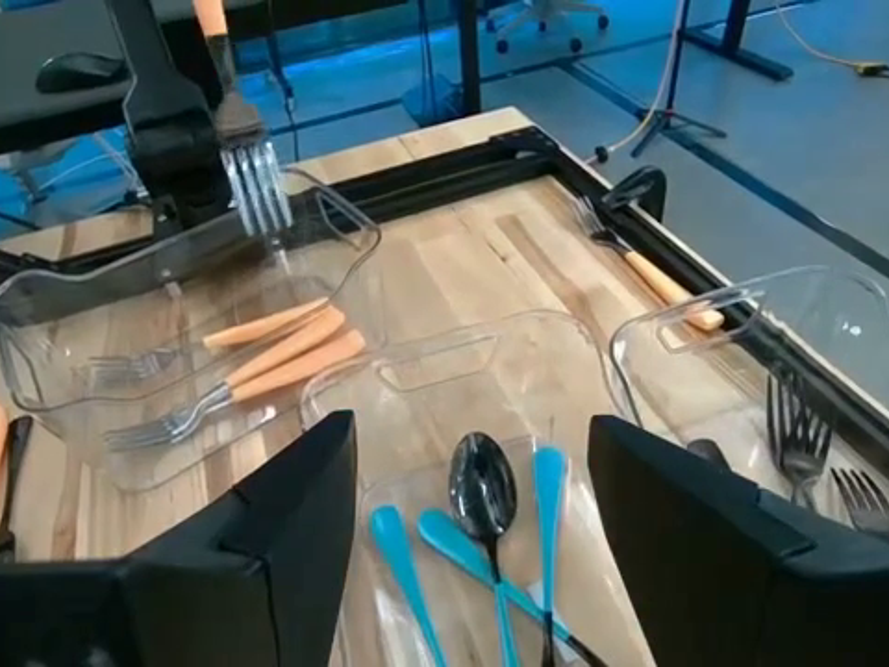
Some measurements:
Q: Where does the orange handle located at (349, 343) sit, left or right, with respect to the gripper?
A: Left.
Q: Where does the orange-handled fork located at (295, 360) sit, left or right, with respect to the gripper?
A: Left.
Q: Along the gripper's pointing direction, how far is the fingertip plane from the orange-handled fork located at (295, 360)?
A: Approximately 0.347 metres.
